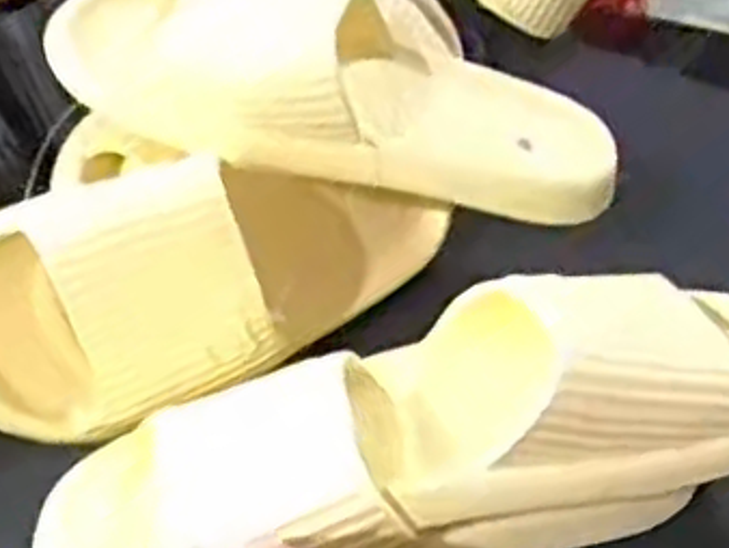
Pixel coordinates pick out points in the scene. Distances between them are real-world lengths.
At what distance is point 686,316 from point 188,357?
0.662 feet

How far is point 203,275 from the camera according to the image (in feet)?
1.68

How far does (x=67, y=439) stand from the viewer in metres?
0.51

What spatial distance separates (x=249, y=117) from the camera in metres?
0.53

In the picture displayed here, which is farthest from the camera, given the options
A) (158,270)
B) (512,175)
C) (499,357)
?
(512,175)

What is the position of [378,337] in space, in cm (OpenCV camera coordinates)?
(0.7, 3.3, 64.1)

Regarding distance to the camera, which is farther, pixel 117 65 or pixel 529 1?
pixel 529 1

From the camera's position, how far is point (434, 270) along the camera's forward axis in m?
0.63

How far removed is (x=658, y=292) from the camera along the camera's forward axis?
0.48m

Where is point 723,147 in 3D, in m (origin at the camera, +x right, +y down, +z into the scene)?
(0.236, -0.083, 0.827)

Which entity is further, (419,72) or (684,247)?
(684,247)

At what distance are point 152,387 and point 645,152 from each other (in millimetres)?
459

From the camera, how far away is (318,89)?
20.44 inches

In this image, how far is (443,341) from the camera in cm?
49.6

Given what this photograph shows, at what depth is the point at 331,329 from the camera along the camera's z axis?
619mm

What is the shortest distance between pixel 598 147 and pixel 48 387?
27.3 centimetres

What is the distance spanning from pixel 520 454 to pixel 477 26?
1.501 ft

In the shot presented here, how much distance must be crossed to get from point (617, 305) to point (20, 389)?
0.777 ft

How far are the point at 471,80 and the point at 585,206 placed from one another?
0.288 feet

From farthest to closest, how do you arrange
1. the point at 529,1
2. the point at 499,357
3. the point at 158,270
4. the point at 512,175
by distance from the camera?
the point at 529,1 > the point at 512,175 > the point at 158,270 > the point at 499,357

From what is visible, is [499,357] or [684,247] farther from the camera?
[684,247]

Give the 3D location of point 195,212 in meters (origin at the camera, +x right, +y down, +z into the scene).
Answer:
(-0.067, -0.024, 0.502)

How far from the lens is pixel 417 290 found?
63.4cm
